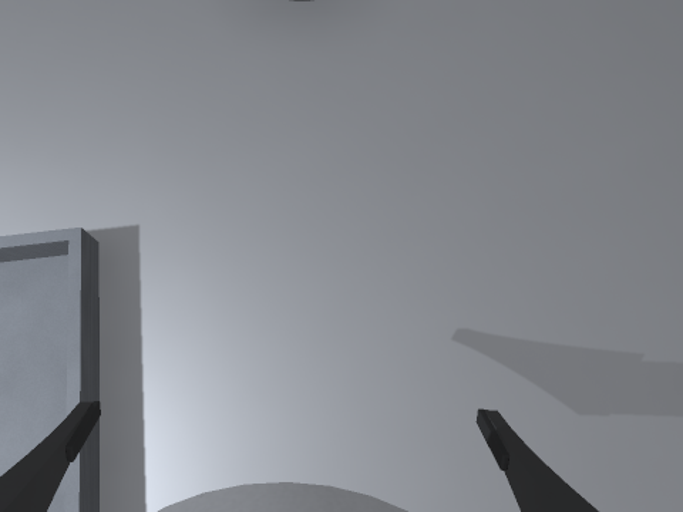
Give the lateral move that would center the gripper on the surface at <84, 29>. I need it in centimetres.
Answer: 12 cm left.
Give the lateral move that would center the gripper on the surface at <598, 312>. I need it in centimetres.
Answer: 15 cm right.
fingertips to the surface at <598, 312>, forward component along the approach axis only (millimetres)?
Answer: Roughly 116 mm.
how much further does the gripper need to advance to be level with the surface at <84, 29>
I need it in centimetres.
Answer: Roughly 22 cm.
